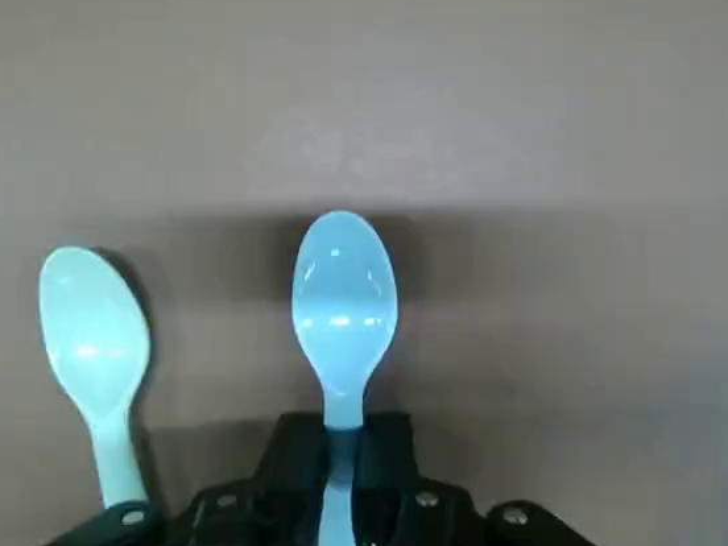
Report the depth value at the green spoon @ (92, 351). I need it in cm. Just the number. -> 16.2
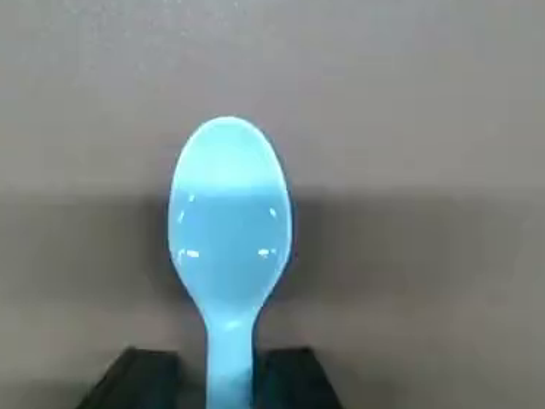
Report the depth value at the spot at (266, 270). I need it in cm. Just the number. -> 14.6
